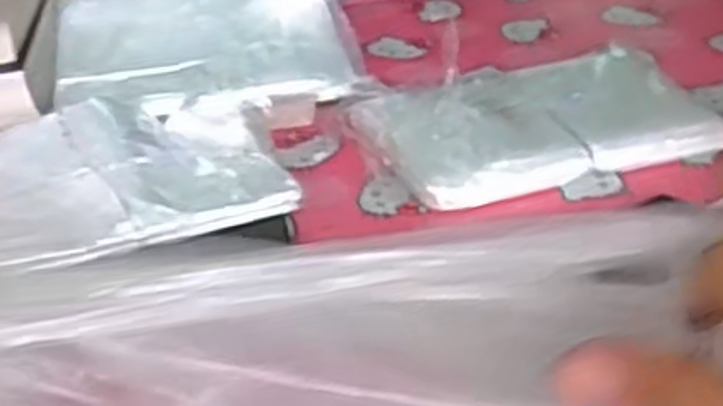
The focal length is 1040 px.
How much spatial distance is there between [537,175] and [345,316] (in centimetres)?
67.3

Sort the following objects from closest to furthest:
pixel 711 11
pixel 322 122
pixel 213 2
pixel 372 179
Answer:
pixel 372 179
pixel 322 122
pixel 213 2
pixel 711 11

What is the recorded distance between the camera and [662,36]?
4.496 feet

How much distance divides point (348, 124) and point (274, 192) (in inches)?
7.95

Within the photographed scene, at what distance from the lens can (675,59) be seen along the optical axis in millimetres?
1304

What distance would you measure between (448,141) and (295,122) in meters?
0.20

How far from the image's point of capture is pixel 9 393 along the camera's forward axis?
0.33m

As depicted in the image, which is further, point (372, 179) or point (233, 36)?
point (233, 36)

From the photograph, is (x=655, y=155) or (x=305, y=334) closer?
(x=305, y=334)

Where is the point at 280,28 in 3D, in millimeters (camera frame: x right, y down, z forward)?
(-96, -206, 1211)

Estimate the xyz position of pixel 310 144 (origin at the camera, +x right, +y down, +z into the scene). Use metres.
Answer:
(-0.054, -0.062, 1.106)

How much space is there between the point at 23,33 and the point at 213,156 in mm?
276

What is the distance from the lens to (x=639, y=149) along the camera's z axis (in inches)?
40.49

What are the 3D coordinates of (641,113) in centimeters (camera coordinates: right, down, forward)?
(28.7, -9.2, 107.2)

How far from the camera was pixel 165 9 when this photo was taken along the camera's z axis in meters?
1.27

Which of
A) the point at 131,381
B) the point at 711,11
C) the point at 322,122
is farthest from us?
the point at 711,11

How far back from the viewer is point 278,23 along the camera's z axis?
1.22m

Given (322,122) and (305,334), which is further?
(322,122)

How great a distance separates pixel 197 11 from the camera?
1.26 m

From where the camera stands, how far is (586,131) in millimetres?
1043

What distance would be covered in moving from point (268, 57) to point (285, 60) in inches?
0.77

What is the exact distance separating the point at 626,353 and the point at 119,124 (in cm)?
79.8

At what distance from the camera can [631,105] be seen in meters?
1.09
